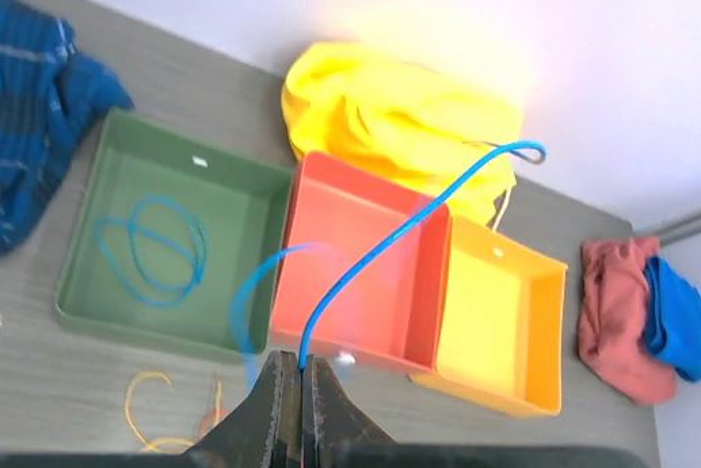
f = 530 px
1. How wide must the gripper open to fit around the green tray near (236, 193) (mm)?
178
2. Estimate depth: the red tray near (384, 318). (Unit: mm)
612
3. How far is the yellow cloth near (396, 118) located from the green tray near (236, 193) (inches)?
7.4
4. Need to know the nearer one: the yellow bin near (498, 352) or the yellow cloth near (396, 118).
yellow cloth
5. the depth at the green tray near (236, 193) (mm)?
582
